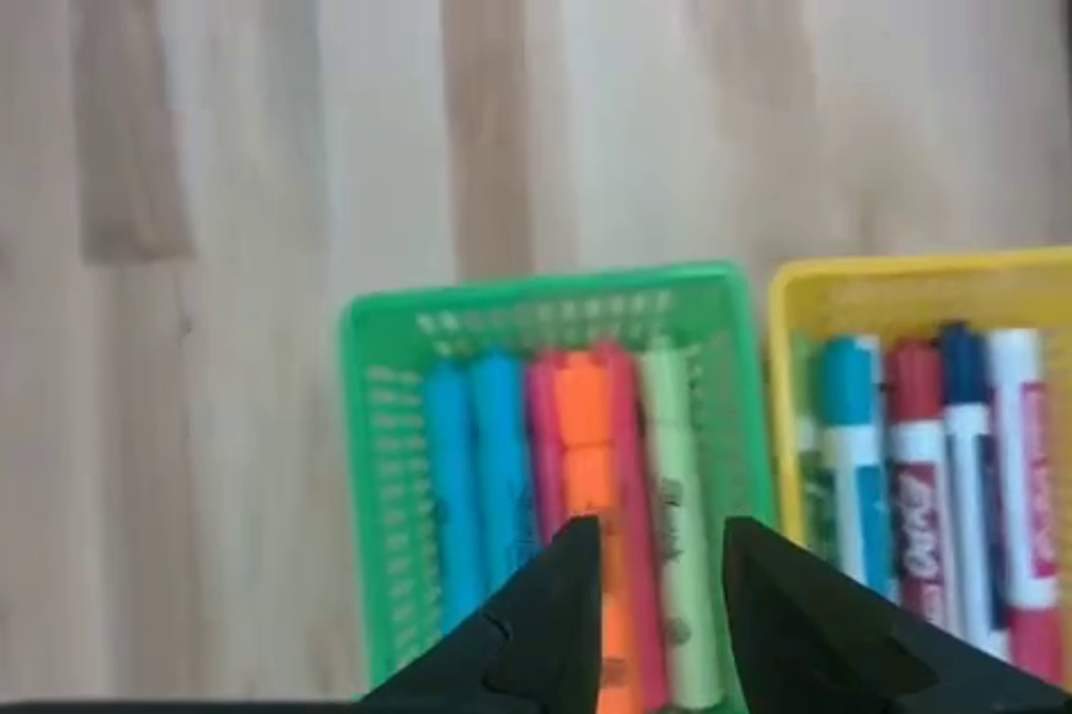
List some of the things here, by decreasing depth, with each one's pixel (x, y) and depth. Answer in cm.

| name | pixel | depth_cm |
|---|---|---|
| pink dry erase marker | [1013, 354] | 24.2 |
| blue dry erase marker | [970, 439] | 24.1 |
| blue dry erase marker | [448, 409] | 24.1 |
| red dry erase marker | [920, 468] | 23.7 |
| light green highlighter | [696, 683] | 23.5 |
| blue dry erase marker | [507, 507] | 23.5 |
| pink dry erase marker | [543, 418] | 23.4 |
| pink highlighter | [630, 464] | 23.2 |
| green dry erase marker | [817, 489] | 23.1 |
| blue dry erase marker | [847, 377] | 22.7 |

